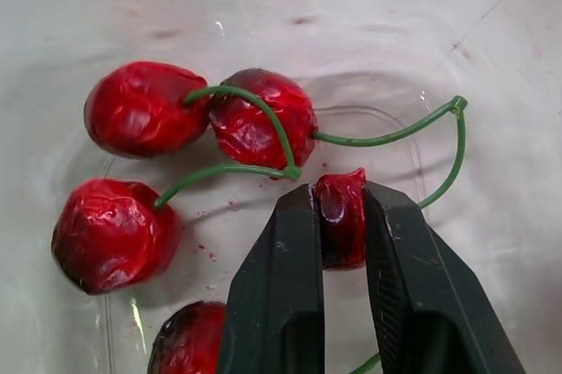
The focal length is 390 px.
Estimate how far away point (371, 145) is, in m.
0.122
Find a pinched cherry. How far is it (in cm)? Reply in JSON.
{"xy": [184, 353], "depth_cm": 9.4}
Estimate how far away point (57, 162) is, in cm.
12.2
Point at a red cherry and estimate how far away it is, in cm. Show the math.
Location: (112, 241)
Edges: (88, 181), (137, 281)
Size in pixels = √((137 − 88)² + (281 − 181)²) = 111 px
True size ≈ 2.9 cm
Depth = focal length × true size ÷ size in pixels = 390 × 2.9 ÷ 111 = 10.2 cm
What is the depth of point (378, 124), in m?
0.123
